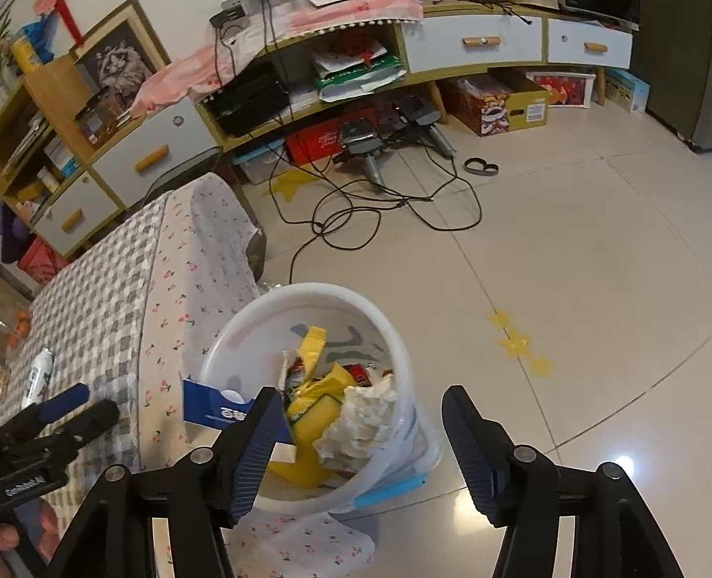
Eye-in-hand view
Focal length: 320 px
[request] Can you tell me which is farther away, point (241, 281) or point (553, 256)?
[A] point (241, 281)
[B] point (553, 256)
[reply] B
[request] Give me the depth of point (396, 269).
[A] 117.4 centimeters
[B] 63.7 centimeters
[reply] B
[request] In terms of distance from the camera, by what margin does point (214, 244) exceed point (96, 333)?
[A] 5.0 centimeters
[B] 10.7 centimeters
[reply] B
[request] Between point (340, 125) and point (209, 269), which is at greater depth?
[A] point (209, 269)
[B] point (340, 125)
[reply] B
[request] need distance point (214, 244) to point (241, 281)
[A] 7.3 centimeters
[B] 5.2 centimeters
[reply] A
